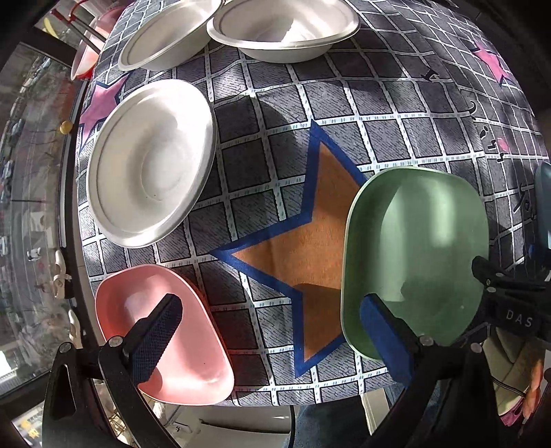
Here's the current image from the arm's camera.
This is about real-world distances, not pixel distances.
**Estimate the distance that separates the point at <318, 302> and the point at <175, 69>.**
~28 cm

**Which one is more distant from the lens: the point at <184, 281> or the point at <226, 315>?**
The point at <226, 315>

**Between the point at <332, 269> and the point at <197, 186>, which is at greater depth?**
The point at <332, 269>

